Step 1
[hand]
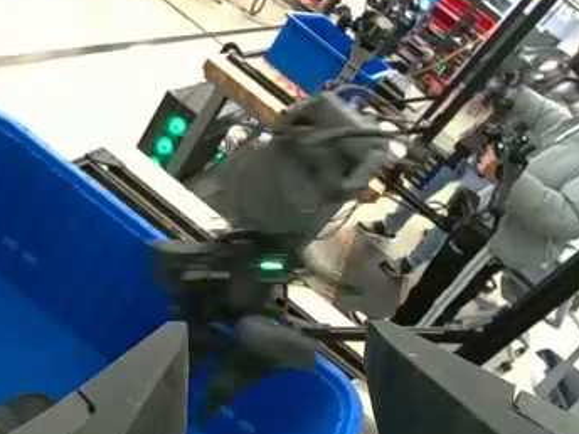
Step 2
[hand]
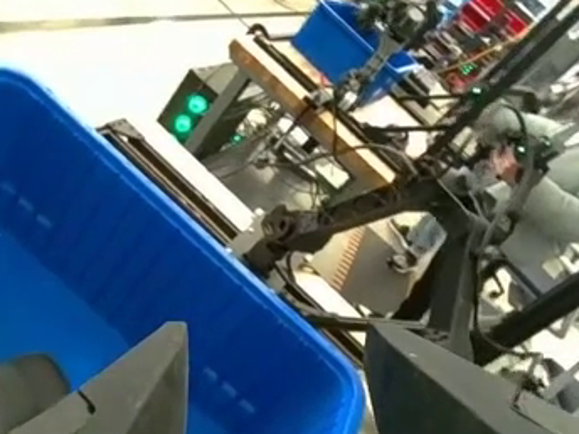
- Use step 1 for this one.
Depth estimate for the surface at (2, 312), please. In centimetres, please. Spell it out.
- sixty-two centimetres
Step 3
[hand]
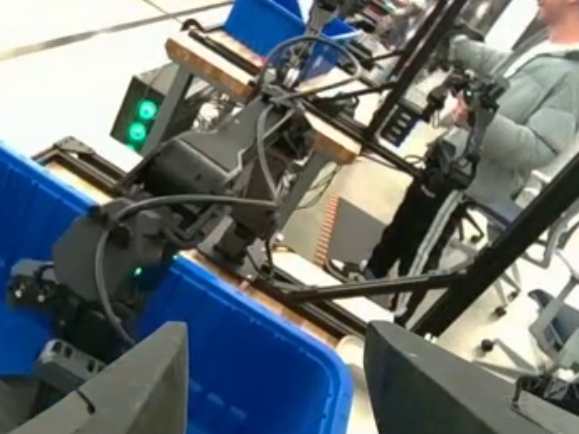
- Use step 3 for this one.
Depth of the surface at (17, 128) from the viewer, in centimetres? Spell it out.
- two hundred forty-five centimetres
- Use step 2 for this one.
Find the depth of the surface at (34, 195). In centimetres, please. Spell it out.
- sixty-three centimetres
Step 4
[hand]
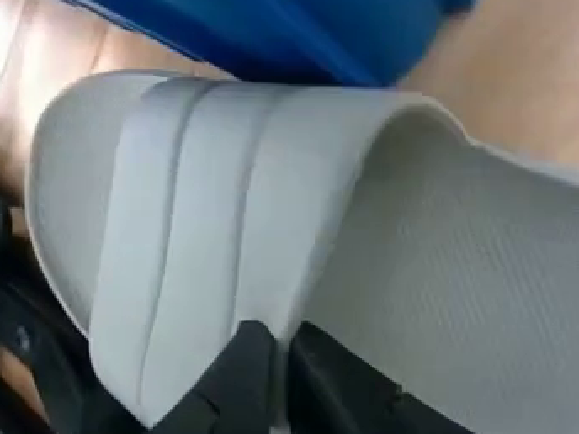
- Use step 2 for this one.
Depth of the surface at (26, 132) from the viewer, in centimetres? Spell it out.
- sixty-one centimetres
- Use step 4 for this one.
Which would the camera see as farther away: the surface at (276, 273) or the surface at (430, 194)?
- the surface at (430, 194)
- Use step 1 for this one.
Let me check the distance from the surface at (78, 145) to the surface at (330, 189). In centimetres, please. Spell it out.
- two hundred forty centimetres
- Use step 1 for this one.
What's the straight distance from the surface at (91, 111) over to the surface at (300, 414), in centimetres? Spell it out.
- two hundred sixty-three centimetres
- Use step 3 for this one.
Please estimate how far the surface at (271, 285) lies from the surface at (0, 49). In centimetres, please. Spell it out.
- two hundred seventy-two centimetres
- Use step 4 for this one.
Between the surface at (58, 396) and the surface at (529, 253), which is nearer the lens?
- the surface at (529, 253)
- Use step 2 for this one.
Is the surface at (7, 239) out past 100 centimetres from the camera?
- no
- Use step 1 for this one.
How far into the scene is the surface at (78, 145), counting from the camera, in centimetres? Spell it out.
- two hundred fifty-eight centimetres
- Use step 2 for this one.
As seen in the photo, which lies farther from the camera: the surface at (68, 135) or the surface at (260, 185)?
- the surface at (260, 185)
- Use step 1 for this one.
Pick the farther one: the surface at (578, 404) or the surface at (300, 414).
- the surface at (578, 404)
